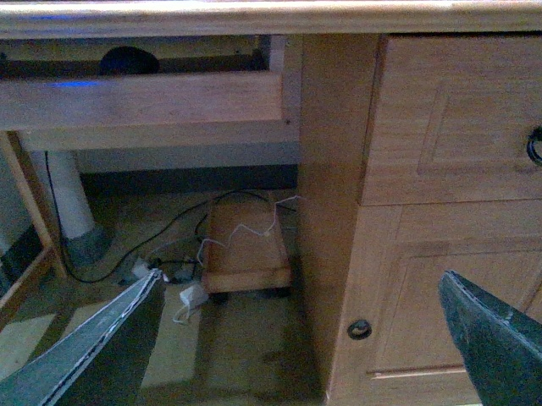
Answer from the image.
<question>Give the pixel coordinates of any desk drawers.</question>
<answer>x=449, y=119</answer>
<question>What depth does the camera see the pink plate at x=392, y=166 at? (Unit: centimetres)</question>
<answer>I don't see any pink plate in this image.</answer>
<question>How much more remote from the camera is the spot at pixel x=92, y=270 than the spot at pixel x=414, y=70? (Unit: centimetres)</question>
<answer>~82.5 cm</answer>
